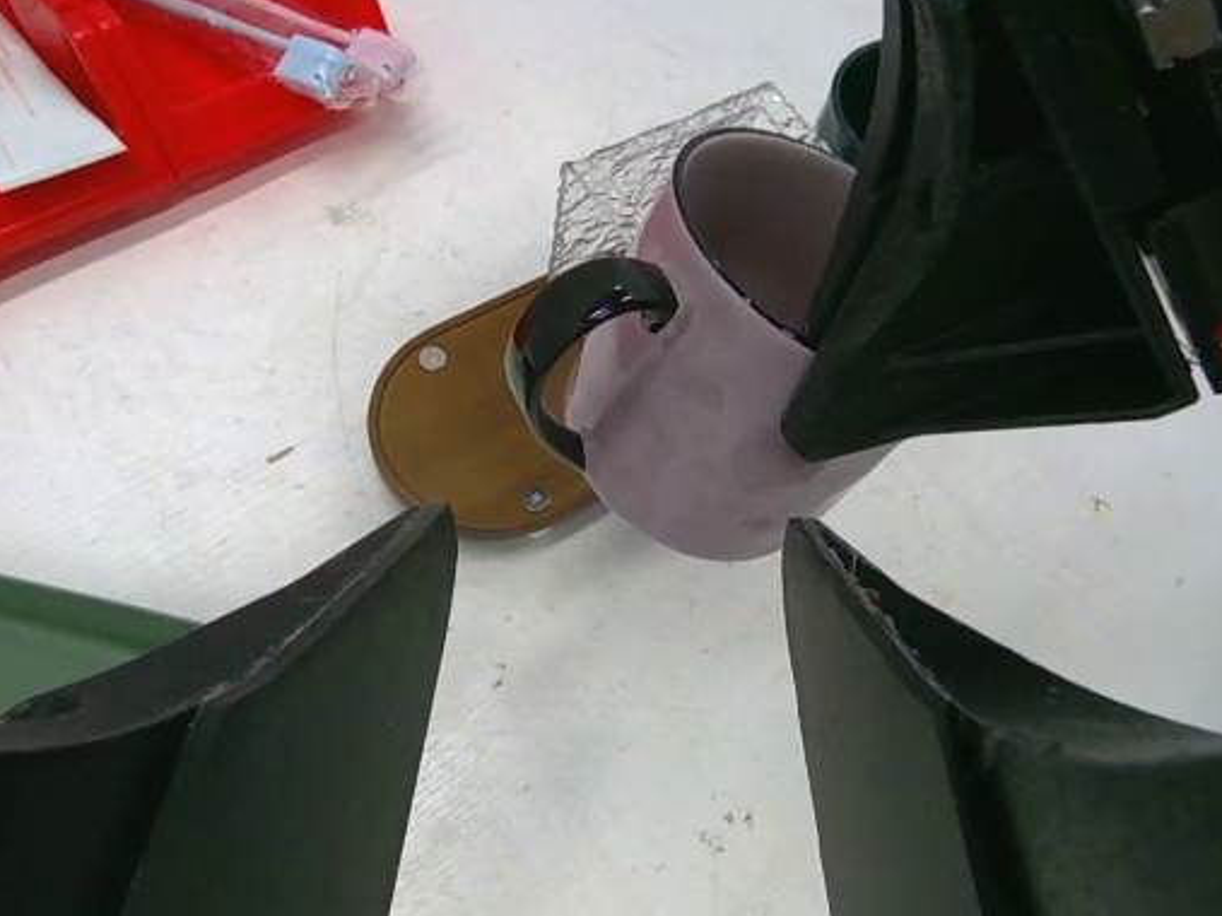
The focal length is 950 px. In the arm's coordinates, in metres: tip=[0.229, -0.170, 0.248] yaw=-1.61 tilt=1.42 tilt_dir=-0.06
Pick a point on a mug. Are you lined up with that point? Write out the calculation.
Mug: pixel (690, 367)
Where the gripper would land if lowered straight down: (521, 789)
Offset right in the picture: about 0.021 m
Offset up in the picture: about 0.061 m
Picture right, in the arm's axes = (cos(yaw), sin(yaw)) = (cos(-1.61), sin(-1.61)) = (-0.039, -0.999)
Picture up, in the arm's axes = (-sin(yaw), cos(yaw)) = (0.999, -0.039)
Move = offset right * picture right + offset up * picture up = 0.021 * (-0.039, -0.999) + 0.061 * (0.999, -0.039) = (0.060, -0.023) m
Target = tip + move = (0.229, -0.170) + (0.060, -0.023) = (0.289, -0.193) m
Distance to move = sqrt(0.060^2 + (-0.023)^2) = 0.064 m
Lined up (within 0.02 m)? 0.064 >= 0.02, so no
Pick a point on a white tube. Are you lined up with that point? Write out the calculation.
White tube: pixel (37, 136)
Where the gripper would land if lowered straight down: (521, 789)
Offset right in the picture: about -0.222 m
Offset up in the picture: about 0.231 m
Picture right, in the arm's axes = (cos(yaw), sin(yaw)) = (cos(-1.61), sin(-1.61)) = (-0.039, -0.999)
Picture up, in the arm's axes = (-sin(yaw), cos(yaw)) = (0.999, -0.039)
Move = offset right * picture right + offset up * picture up = -0.222 * (-0.039, -0.999) + 0.231 * (0.999, -0.039) = (0.239, 0.213) m
Target = tip + move = (0.229, -0.170) + (0.239, 0.213) = (0.468, 0.043) m
Distance to move = sqrt(0.239^2 + 0.213^2) = 0.320 m
Lined up (within 0.02 m)? 0.320 >= 0.02, so no
